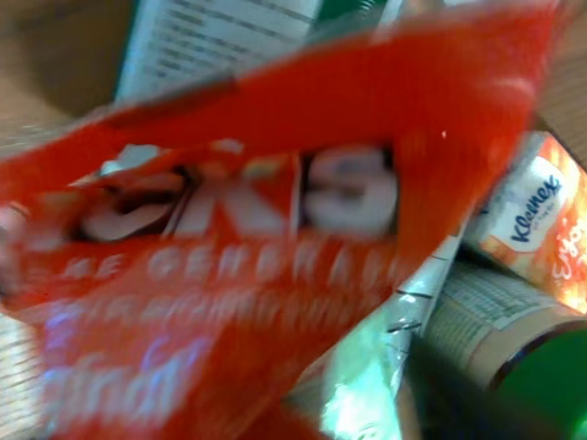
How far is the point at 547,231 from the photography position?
0.161m

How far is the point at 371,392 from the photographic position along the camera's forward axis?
129mm

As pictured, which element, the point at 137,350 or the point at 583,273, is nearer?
the point at 137,350

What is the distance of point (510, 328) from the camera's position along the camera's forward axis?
0.446ft

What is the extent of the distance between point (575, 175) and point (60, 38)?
0.192 metres

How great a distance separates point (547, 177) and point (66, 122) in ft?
0.570

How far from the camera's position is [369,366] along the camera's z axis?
0.418 feet

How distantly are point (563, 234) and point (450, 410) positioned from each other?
0.128 meters

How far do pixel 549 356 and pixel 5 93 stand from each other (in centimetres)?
18.4

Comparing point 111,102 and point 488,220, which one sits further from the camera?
point 488,220

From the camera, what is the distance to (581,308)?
0.587ft

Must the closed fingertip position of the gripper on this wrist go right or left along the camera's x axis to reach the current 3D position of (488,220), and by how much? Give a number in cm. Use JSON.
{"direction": "right", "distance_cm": 7.9}

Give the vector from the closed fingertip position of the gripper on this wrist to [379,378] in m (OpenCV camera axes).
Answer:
(0.032, 0.017, 0.036)

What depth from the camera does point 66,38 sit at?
118 millimetres

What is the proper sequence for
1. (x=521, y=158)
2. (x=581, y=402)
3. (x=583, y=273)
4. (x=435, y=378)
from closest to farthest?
1. (x=435, y=378)
2. (x=581, y=402)
3. (x=521, y=158)
4. (x=583, y=273)

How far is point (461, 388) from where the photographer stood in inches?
2.66

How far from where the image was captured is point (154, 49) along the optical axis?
116mm

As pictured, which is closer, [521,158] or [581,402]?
[581,402]

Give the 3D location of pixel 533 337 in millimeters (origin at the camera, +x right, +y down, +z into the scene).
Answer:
(77, 38, 130)

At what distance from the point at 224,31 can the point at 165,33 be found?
0.057 feet

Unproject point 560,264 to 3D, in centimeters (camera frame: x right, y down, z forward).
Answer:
(11.0, 1.8, 16.7)

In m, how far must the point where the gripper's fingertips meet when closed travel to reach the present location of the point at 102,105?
0.097

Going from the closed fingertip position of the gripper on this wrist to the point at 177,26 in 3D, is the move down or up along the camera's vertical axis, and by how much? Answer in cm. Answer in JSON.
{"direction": "up", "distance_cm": 9.2}

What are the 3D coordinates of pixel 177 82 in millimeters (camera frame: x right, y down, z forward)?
(-35, -42, 118)

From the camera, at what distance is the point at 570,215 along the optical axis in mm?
164

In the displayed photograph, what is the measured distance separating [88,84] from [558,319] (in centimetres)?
17.0

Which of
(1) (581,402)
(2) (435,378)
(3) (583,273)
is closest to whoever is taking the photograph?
(2) (435,378)
